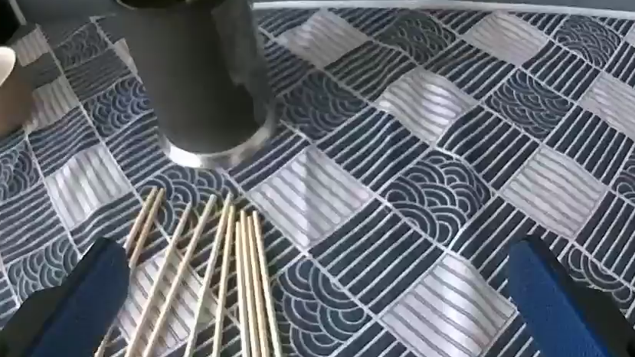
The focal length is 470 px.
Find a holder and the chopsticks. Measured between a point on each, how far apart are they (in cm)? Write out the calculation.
Holder: at (198, 50), depth ≈ 33.3 cm
Chopsticks: at (198, 312), depth ≈ 31.4 cm
Gap in the image plane ≈ 19.0 cm
Depth gap = 33.3 - 31.4 = 1.9 cm
Distance = √(gap in the image plane² + depth gap²) = √(19.0² + 1.9²) = 19.1 cm
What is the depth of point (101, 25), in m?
0.60
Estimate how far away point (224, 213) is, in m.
0.37
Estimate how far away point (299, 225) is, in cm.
36.5
